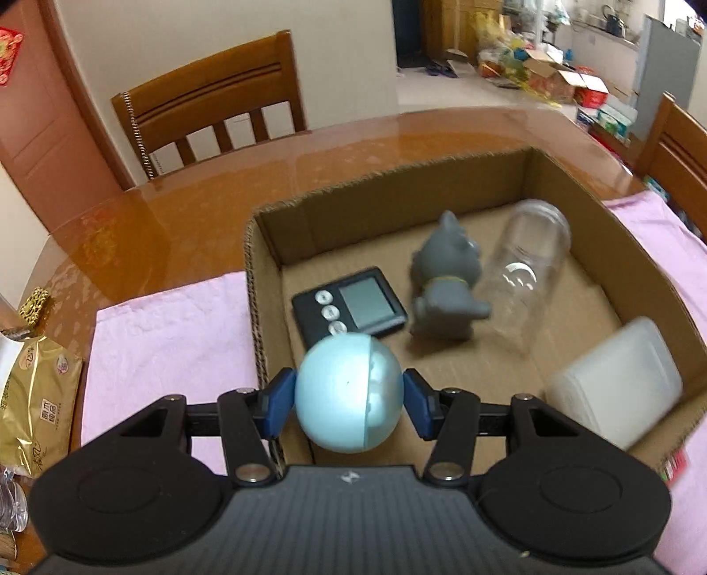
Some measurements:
[INFO] est. distance the black timer at (x=349, y=308) to the grey figurine at (x=446, y=279): 68 mm
[INFO] the white plastic container at (x=614, y=381) observed depth: 133 mm
[INFO] the black timer at (x=349, y=308) range from camera: 221 mm
[INFO] viewer distance to pixel (x=228, y=54): 486 mm
[INFO] the grey figurine at (x=446, y=279) distance to camera: 189 mm
[INFO] larger camera distance pixel (x=450, y=50) or the pink cloth at (x=168, y=319): Pixel (x=450, y=50)
[INFO] viewer distance to pixel (x=372, y=473): 60 mm
[INFO] depth excess of pixel (x=128, y=64) over the pale blue ball at (x=349, y=394): 1021 mm
